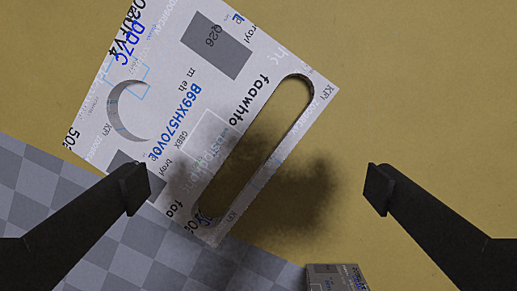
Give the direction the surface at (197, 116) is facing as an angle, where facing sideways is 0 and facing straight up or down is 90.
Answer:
90 degrees
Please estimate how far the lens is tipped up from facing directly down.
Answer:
12 degrees
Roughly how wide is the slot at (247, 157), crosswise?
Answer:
29 mm
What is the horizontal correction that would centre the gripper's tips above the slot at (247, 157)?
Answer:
17 mm
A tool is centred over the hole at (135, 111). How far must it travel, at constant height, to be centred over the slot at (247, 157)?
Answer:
101 mm
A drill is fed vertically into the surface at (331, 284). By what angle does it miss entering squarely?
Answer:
90 degrees
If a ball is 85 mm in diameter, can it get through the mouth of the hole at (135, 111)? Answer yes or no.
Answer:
no
